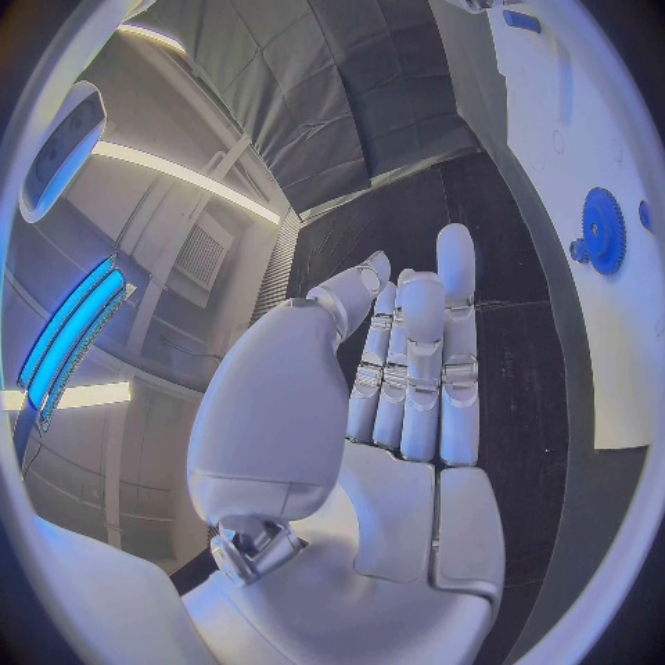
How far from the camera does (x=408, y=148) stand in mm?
764

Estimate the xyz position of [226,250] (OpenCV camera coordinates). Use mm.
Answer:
(-1062, -655, 1585)

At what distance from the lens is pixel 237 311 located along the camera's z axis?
5.407ft

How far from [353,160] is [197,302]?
1524 millimetres

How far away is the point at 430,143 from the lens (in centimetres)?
70.2

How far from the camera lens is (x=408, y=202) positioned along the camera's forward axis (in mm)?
841

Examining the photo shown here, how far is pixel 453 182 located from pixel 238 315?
72.14 inches

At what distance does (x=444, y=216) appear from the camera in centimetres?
71.4

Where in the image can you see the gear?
[604,229]

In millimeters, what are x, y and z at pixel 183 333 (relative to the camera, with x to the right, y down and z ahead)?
(-1293, -7, 1295)

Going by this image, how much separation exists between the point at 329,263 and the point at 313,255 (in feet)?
0.534

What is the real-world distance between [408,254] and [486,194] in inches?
18.09

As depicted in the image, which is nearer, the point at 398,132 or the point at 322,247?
the point at 398,132

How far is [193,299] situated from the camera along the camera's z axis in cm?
136.8

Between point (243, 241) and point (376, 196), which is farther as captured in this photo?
point (243, 241)

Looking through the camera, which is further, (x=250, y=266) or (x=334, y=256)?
(x=250, y=266)

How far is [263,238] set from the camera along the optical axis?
5.825 feet

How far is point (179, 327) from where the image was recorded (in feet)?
4.166
